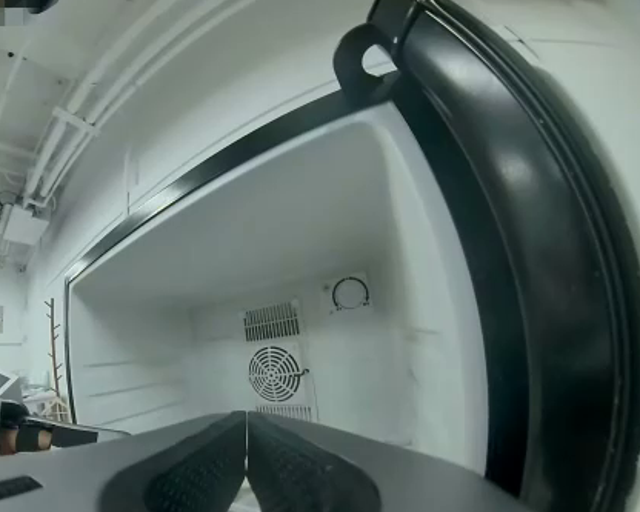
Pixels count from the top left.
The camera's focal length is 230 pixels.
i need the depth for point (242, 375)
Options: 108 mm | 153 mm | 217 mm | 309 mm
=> 309 mm
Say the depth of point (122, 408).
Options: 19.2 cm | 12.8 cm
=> 19.2 cm
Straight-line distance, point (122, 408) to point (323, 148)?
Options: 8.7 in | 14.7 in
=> 14.7 in
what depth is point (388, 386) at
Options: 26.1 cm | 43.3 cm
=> 26.1 cm
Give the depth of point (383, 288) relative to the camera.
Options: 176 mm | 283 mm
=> 283 mm
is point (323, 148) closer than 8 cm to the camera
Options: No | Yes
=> No
